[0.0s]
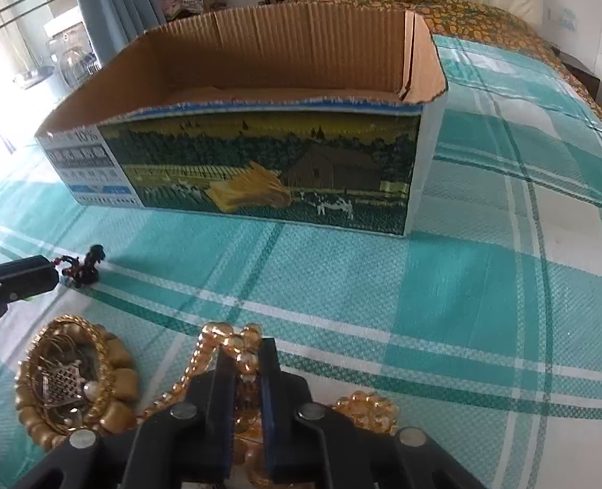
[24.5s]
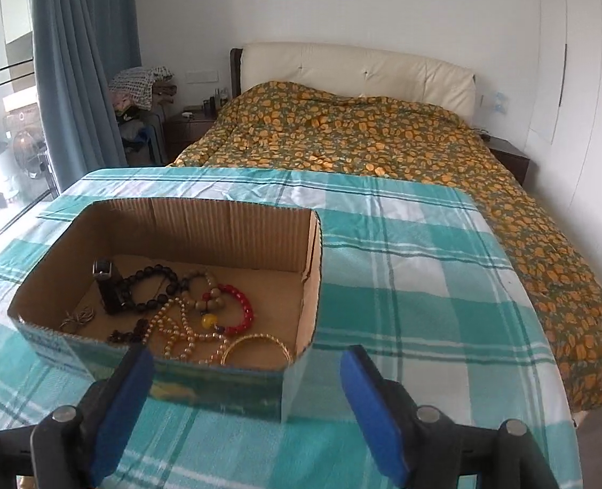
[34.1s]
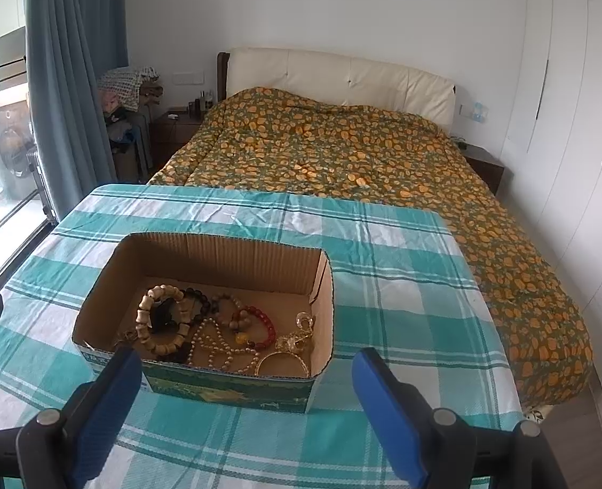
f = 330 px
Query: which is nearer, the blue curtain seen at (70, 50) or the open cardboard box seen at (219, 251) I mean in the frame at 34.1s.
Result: The open cardboard box.
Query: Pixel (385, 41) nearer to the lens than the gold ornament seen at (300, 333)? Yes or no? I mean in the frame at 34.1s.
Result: No.
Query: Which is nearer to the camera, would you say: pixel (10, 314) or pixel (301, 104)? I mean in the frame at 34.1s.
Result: Pixel (10, 314).
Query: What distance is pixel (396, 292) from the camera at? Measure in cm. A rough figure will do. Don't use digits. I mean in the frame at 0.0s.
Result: Seventeen centimetres.
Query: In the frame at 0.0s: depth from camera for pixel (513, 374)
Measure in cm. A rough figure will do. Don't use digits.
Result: Thirteen centimetres.
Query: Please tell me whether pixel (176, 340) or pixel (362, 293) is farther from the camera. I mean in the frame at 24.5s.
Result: Pixel (362, 293).
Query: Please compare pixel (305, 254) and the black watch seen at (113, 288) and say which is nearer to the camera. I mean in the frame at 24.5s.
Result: The black watch seen at (113, 288).
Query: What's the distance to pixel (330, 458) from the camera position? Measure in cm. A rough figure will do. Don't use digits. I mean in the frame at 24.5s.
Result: Twenty-three centimetres.
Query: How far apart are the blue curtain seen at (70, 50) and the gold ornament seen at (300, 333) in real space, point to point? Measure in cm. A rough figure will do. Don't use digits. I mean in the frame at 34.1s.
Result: One hundred eighty-seven centimetres.
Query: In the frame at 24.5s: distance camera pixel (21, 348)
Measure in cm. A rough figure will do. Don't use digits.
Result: Twenty-seven centimetres.
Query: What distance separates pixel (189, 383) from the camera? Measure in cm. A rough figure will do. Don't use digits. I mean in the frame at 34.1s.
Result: Thirty-one centimetres.
